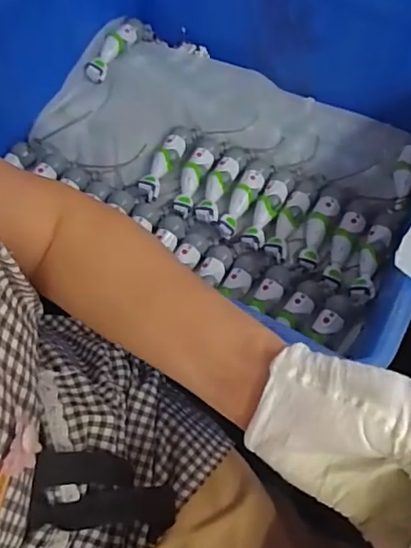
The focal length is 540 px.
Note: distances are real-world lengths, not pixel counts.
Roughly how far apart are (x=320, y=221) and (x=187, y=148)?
0.23 metres

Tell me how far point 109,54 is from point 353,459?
785 mm

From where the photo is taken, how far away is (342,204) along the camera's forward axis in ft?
2.42

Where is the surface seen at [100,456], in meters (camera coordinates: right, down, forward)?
(-0.080, 0.139, 0.422)

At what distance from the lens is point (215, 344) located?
0.30 meters

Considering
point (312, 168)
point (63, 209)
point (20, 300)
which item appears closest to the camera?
point (20, 300)

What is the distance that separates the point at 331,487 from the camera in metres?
0.26

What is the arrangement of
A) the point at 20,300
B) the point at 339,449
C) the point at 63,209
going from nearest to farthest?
the point at 339,449, the point at 20,300, the point at 63,209

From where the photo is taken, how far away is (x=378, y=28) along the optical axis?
70.2 centimetres

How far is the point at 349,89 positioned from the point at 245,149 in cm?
18.3

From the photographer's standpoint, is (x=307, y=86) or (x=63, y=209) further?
(x=307, y=86)

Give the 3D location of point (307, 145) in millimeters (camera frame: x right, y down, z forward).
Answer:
(154, -193, 795)

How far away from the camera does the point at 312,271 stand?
69.1 centimetres

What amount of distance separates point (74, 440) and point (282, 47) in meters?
0.65

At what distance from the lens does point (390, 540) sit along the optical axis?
252 mm

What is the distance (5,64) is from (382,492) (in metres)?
0.70

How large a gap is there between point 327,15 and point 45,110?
1.426 feet

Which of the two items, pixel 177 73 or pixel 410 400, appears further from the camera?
pixel 177 73

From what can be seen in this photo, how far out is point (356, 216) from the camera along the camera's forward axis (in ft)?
2.32

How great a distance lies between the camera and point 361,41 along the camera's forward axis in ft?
2.39

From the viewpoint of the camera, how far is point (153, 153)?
30.57 inches

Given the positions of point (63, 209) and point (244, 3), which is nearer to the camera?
point (63, 209)

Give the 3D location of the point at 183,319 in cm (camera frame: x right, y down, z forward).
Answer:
(-1.2, 2.5, 30.6)
